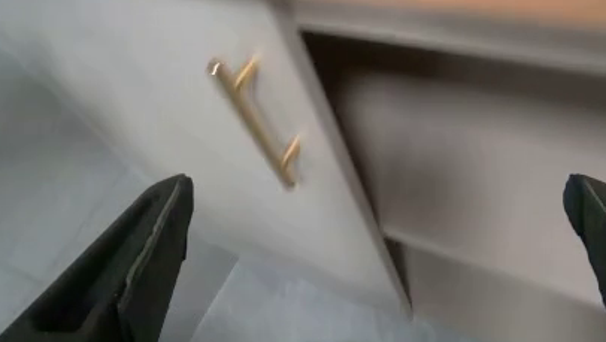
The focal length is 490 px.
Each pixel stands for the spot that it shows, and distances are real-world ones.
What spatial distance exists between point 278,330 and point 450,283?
399 millimetres

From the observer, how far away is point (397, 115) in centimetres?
65.1

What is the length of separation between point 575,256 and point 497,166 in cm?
13.9

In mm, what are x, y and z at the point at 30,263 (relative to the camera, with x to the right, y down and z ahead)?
(-351, 122, 666)

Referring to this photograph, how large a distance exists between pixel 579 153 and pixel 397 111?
0.23m

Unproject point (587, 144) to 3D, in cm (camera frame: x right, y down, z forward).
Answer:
(33.6, -3.2, 55.2)

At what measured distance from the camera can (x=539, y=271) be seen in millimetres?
489

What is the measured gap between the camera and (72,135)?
0.66 metres

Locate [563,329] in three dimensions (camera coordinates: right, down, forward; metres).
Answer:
(0.384, 0.233, 0.678)

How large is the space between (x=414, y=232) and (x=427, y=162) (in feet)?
0.31

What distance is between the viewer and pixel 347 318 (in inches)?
37.43

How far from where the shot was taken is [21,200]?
636 millimetres

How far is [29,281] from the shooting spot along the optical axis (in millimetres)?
670

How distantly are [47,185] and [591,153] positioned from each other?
2.202 feet

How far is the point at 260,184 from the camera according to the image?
512 millimetres

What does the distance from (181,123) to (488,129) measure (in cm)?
36.7

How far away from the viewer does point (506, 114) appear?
1.961ft

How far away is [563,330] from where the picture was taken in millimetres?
677
